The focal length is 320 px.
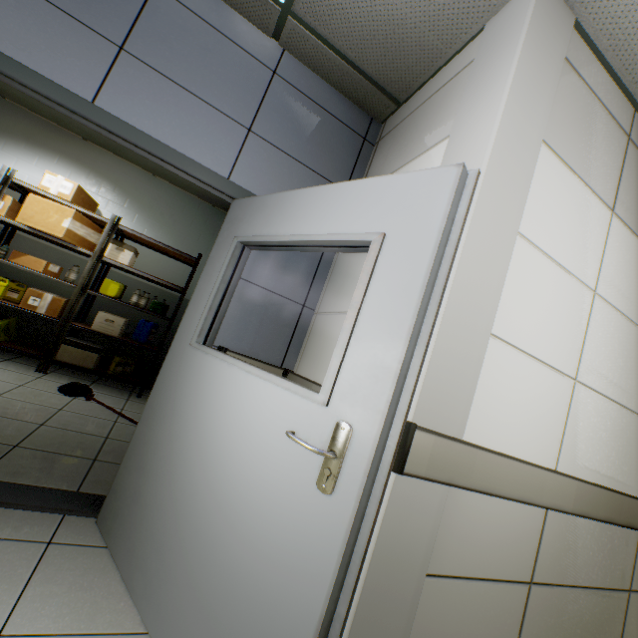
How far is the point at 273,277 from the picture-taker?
2275 mm

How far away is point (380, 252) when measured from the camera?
1.20 m

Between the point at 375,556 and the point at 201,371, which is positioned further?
the point at 201,371

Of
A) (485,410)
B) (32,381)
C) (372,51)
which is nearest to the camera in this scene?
(485,410)

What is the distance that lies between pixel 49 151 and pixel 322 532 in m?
6.31

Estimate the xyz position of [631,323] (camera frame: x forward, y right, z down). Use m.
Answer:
(1.91, 1.87, 0.03)

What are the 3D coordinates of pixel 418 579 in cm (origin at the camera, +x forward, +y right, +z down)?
(118, 37, 97)

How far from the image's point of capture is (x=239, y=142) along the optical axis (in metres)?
2.18

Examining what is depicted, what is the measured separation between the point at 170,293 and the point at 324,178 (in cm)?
396

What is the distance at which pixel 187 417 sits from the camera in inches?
61.7

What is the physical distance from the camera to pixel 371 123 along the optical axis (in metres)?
2.62

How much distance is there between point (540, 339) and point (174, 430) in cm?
185

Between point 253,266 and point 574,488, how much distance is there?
2190 millimetres

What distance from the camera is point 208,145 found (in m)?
2.09

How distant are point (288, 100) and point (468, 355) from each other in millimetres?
2182

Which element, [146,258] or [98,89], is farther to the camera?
[146,258]

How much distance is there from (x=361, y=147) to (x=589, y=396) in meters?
2.29

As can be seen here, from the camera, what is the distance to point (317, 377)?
197cm

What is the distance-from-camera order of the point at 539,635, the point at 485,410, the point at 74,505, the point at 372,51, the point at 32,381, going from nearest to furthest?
1. the point at 485,410
2. the point at 539,635
3. the point at 74,505
4. the point at 372,51
5. the point at 32,381

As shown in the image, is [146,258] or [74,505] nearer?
[74,505]

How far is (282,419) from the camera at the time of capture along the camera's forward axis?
3.97 ft

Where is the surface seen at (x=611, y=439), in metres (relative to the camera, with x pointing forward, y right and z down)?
(1.81, 1.66, 0.68)

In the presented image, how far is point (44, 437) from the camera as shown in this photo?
8.29 feet
